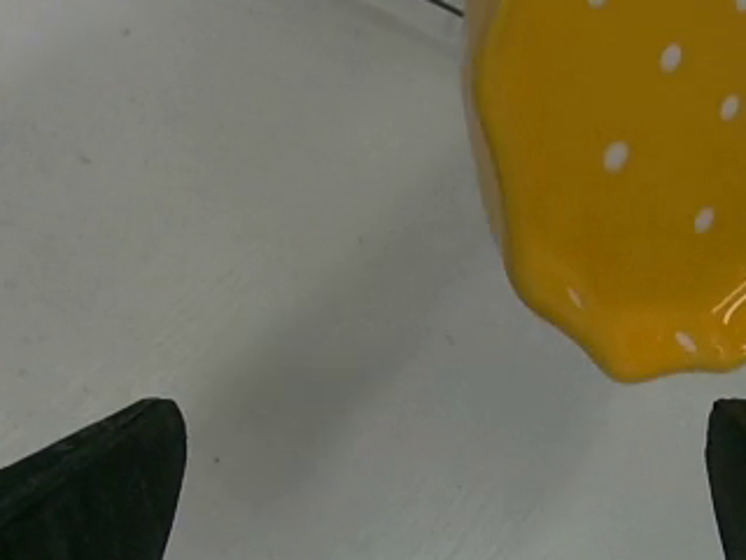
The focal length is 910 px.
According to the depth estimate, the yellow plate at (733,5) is 0.23 meters from the camera.
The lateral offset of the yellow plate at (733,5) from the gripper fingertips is 0.07 meters to the right.
